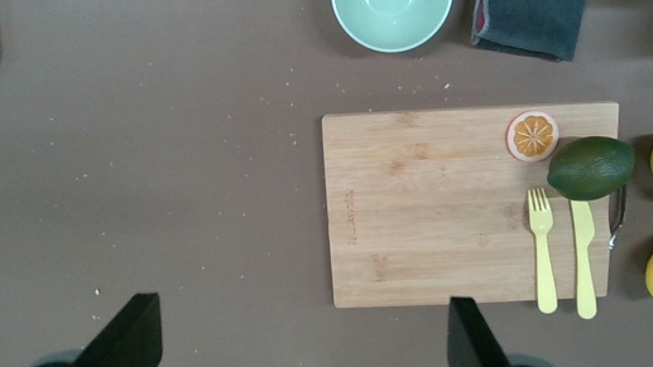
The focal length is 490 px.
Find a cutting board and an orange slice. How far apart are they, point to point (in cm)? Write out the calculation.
Cutting board: at (427, 186), depth ≈ 55.8 cm
Orange slice: at (533, 134), depth ≈ 53.8 cm
Gap across the image ≈ 12.8 cm
Depth gap = 55.8 − 53.8 = 2.0 cm
Total distance = √(gap across the image² + depth gap²) = √(12.8² + 2.0²) = 13.0 cm
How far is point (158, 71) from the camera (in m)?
0.556
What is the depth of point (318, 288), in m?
0.606
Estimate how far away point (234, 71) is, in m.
0.554
